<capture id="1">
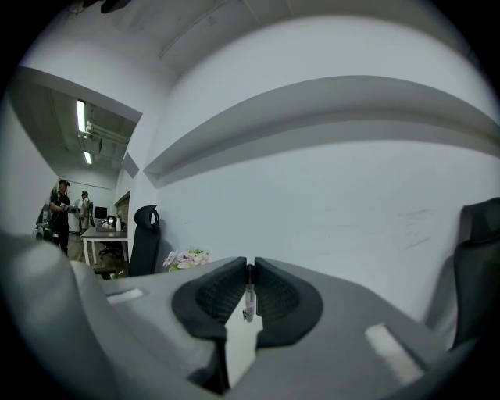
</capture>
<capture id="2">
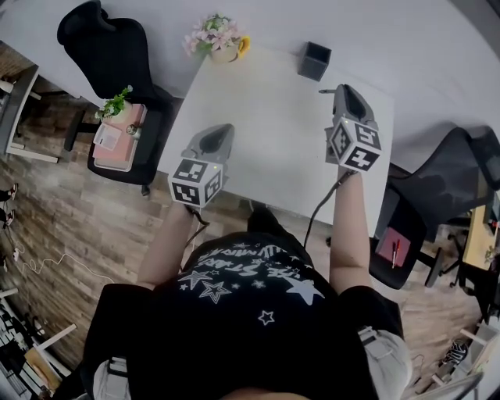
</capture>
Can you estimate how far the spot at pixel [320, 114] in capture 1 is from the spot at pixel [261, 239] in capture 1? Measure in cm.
54.0 centimetres

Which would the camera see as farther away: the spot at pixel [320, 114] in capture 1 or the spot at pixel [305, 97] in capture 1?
The spot at pixel [320, 114] in capture 1

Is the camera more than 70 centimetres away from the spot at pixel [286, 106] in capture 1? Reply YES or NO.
NO

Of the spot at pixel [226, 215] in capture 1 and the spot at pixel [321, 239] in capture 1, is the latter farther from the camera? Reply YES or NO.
NO

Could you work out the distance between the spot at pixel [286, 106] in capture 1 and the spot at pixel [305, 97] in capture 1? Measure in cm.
7.4 centimetres

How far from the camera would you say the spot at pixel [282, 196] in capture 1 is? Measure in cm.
40.8 centimetres

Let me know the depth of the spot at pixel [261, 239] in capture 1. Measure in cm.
42.1 centimetres

